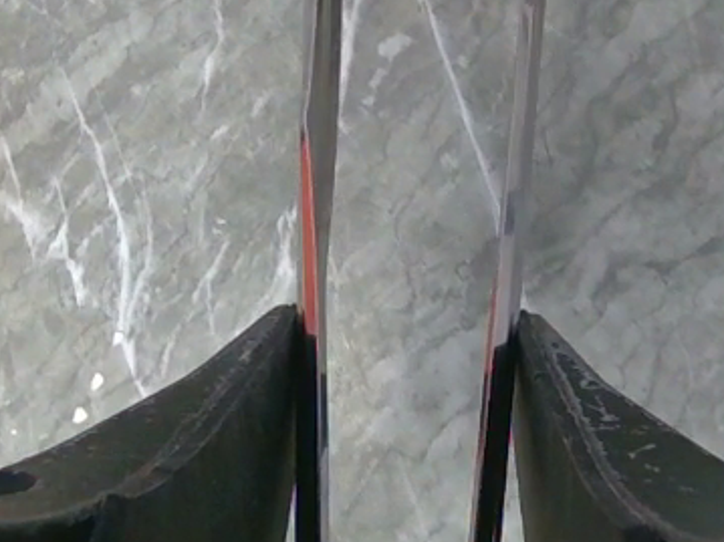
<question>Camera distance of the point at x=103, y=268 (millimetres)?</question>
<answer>245 mm</answer>
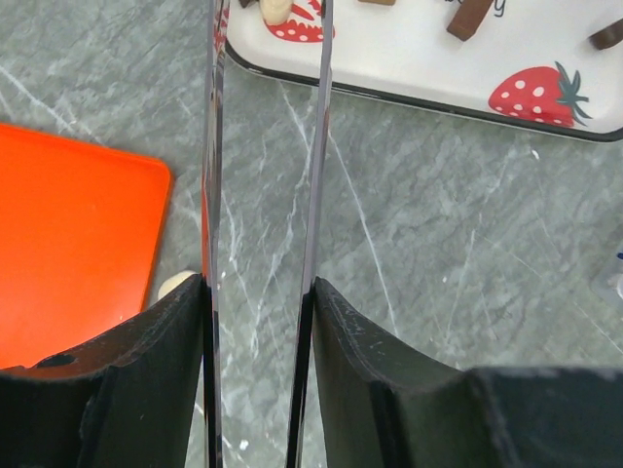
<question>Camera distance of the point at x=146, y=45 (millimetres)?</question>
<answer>324 mm</answer>
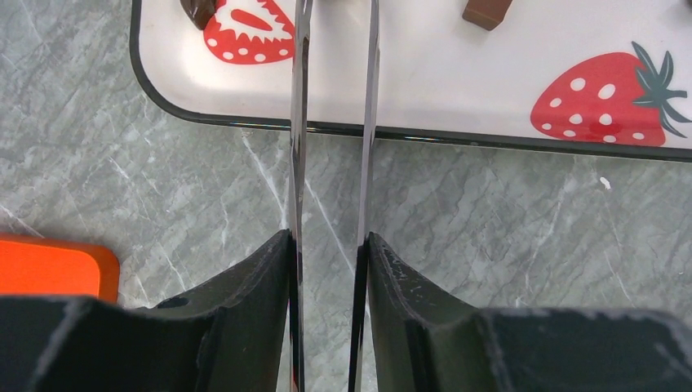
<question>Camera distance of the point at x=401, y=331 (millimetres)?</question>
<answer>62 mm</answer>
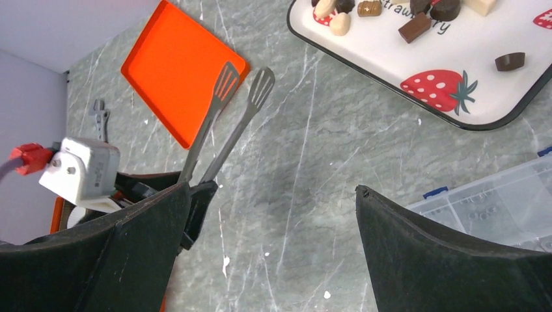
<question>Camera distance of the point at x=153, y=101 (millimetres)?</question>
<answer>617 mm</answer>
